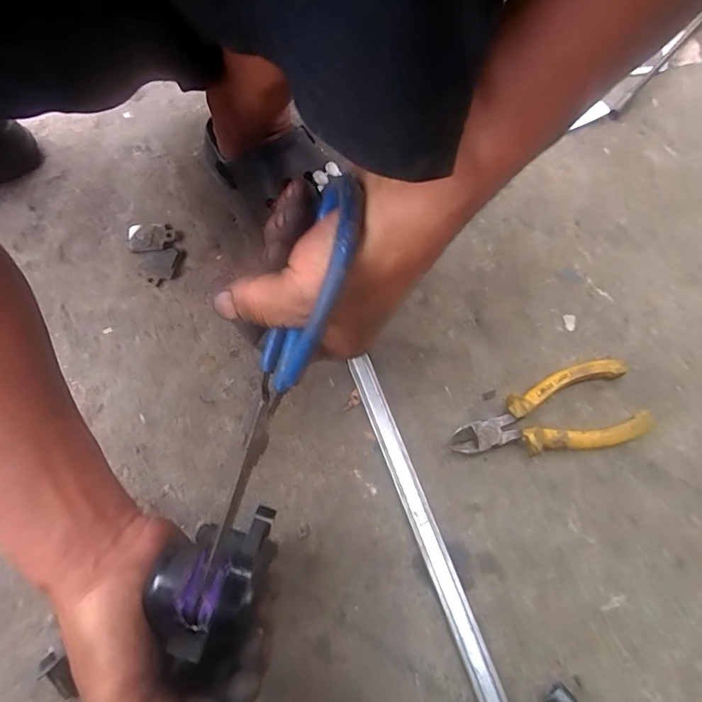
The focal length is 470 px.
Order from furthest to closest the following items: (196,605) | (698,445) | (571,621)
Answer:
(698,445)
(571,621)
(196,605)

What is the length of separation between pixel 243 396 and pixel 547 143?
0.272 meters

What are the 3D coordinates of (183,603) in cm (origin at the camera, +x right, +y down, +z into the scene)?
(-8.3, 12.5, 23.1)

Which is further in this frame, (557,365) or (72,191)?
(72,191)

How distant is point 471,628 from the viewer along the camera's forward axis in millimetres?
292

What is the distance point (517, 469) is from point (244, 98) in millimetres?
319

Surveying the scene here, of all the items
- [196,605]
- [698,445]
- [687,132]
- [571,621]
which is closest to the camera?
[196,605]

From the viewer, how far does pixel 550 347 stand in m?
0.377

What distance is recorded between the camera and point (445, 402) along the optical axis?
1.179ft

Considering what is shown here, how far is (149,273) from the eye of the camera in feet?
1.346

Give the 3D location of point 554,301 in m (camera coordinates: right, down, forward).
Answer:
(0.171, -0.042, 0.391)

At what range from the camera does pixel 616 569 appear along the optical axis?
0.311m

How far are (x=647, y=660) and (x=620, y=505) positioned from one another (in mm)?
92

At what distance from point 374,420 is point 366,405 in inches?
0.49

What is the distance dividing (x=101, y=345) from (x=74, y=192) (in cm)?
17.7

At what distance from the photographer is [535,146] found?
0.177 metres

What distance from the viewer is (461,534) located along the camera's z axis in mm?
320

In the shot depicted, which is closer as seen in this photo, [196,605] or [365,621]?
[196,605]

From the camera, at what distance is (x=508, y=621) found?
299 millimetres

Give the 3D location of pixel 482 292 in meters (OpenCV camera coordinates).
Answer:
(0.112, -0.050, 0.398)

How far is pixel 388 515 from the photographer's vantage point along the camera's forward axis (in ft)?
1.063

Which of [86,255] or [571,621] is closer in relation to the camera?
[571,621]

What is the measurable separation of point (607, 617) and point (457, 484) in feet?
0.397
